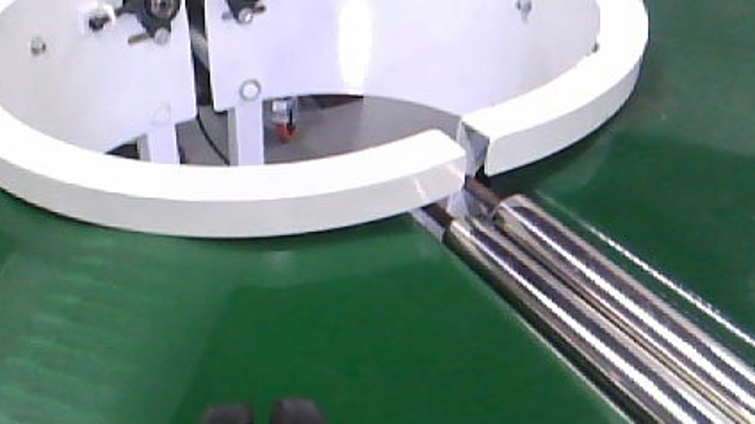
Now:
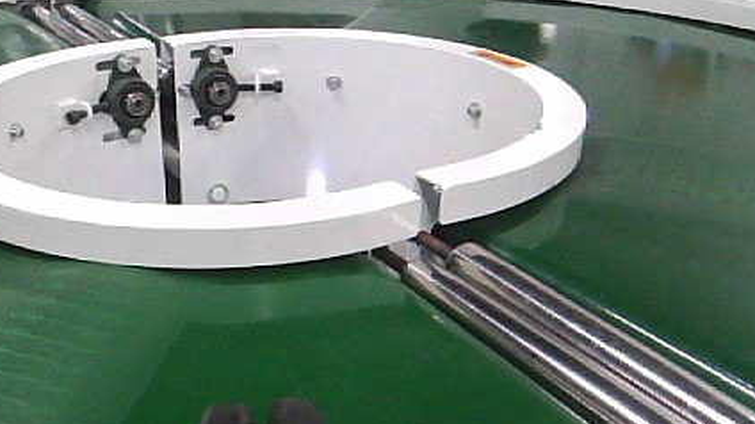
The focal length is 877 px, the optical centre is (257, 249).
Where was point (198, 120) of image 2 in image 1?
[227, 14]
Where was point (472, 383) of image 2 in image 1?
[518, 379]
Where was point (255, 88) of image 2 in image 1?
out of view
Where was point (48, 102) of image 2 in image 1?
[69, 10]
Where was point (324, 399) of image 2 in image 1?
[367, 400]
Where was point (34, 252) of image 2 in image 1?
[66, 217]
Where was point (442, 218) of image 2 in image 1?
[489, 168]
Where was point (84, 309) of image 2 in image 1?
[121, 288]
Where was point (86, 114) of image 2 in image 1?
[109, 19]
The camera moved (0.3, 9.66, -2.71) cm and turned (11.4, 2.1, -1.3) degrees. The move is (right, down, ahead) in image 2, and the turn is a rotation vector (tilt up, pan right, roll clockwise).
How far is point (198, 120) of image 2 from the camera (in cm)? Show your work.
In image 1: (227, 14)
Lens distortion: small
Without the rotation = (227, 14) rotated by (-11.4, -2.1, 1.3) degrees = (199, 193)
Parallax in y = 193 - 120 = 73 px
Pixels from centre = 193 - 249 = -56 px
Depth = (focal length * move down - pixels from centre * move ahead) / parallax = (877 * 9.66 - (-56) * (-2.71)) / 73 = (8471.82 - 151.76) / 73 = 8320.06 / 73 = 114.0 cm
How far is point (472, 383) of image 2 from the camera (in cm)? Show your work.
In image 1: (518, 379)
Lens distortion: small
Without the rotation = (518, 379) rotated by (-11.4, -2.1, 1.3) degrees = (491, 569)
Parallax in y = 569 - 383 = 186 px
Pixels from centre = 569 - 249 = 320 px
Depth = (focal length * move down - pixels from centre * move ahead) / parallax = (877 * 9.66 - 320 * (-2.71)) / 186 = (8471.82 - (-867.2)) / 186 = 9339.02 / 186 = 50.2 cm
